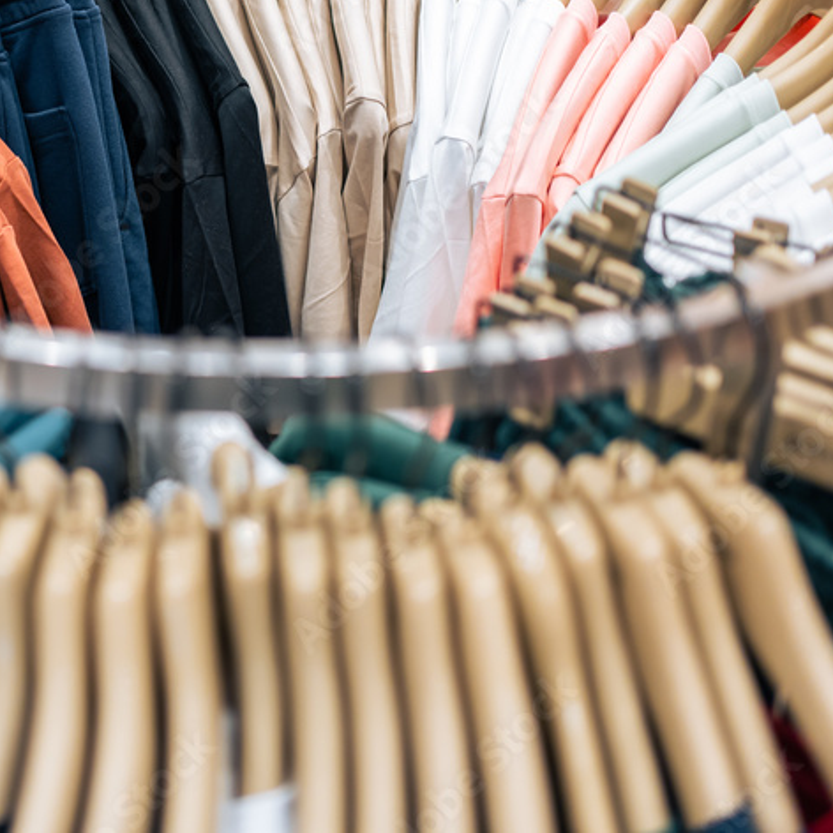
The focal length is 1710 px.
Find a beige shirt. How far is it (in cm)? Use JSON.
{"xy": [362, 133], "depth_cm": 149.5}
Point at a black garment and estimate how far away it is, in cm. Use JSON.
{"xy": [233, 149], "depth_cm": 148.5}
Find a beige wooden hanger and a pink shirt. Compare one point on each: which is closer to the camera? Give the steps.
Beige wooden hanger: pixel (251, 625), depth ≈ 89.6 cm
Pink shirt: pixel (514, 150), depth ≈ 140.6 cm
Depths: 89.6 < 140.6
Closer: beige wooden hanger
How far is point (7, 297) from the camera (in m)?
1.37
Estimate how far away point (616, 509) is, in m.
0.92
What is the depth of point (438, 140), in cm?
145.8
